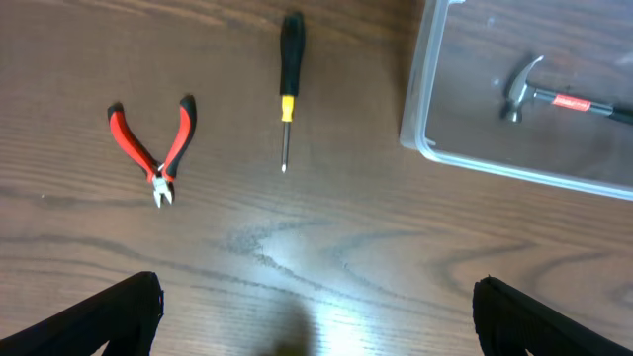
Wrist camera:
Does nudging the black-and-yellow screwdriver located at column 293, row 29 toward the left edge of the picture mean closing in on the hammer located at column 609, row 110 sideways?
no
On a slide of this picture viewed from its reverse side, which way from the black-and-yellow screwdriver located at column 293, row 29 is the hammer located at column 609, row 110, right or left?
left
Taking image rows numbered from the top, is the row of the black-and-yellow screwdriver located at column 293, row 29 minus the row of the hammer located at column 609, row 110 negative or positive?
negative
